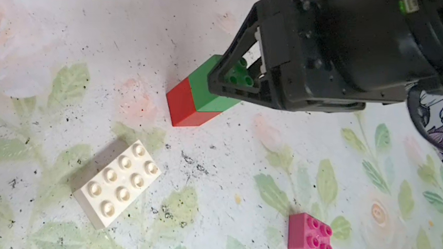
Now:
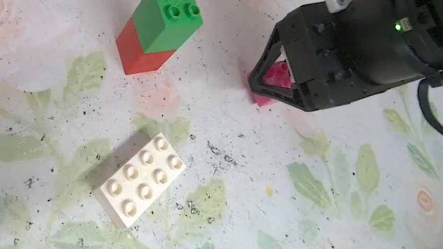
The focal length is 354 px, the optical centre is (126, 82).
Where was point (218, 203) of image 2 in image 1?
[191, 209]
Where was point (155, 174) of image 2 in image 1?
[133, 177]
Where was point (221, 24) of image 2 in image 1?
[196, 44]
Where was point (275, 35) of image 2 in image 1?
moved
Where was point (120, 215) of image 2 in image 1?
[99, 215]
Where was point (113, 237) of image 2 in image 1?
[91, 237]
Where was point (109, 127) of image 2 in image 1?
[90, 134]
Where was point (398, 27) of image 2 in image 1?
moved
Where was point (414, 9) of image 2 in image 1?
moved
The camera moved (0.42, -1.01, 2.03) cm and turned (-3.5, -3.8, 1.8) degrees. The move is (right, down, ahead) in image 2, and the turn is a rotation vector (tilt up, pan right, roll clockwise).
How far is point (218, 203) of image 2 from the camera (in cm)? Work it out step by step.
Same point in image 1: (191, 209)
Lens distortion: small, but non-square pixels can throw off triangulation
Depth ≈ 28.7 cm
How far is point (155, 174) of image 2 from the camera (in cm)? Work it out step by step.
Same point in image 1: (133, 177)
Lens distortion: small, but non-square pixels can throw off triangulation
Depth ≈ 25.5 cm
